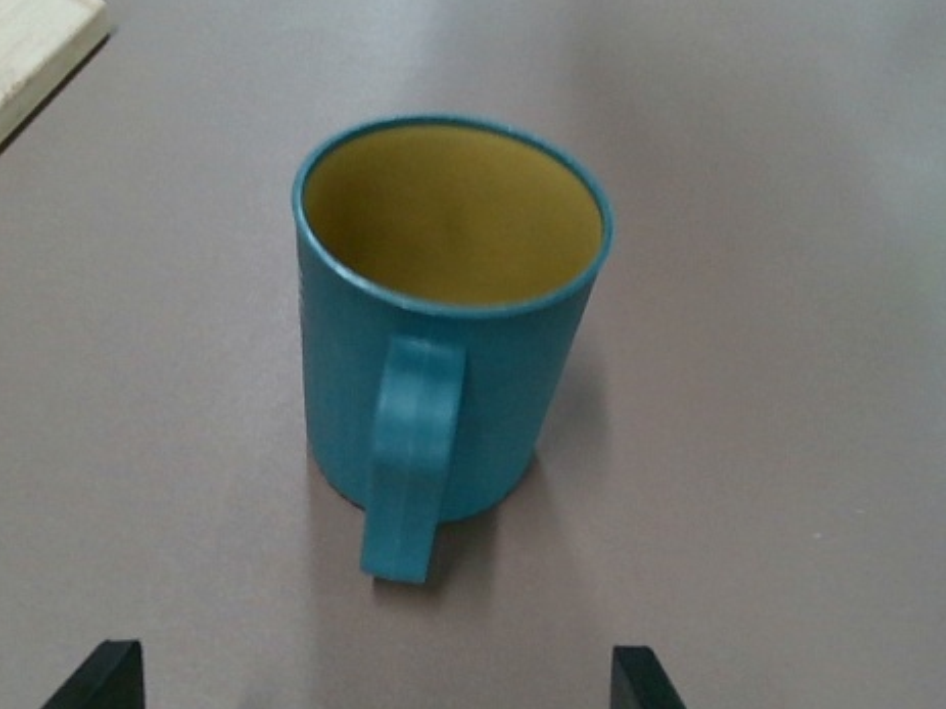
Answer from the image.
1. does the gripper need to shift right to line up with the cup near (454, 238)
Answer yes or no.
Yes.
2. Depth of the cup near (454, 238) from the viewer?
24.3 cm.
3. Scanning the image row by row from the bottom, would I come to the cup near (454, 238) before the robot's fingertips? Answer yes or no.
No.
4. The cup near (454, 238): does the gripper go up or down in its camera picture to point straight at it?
Up.
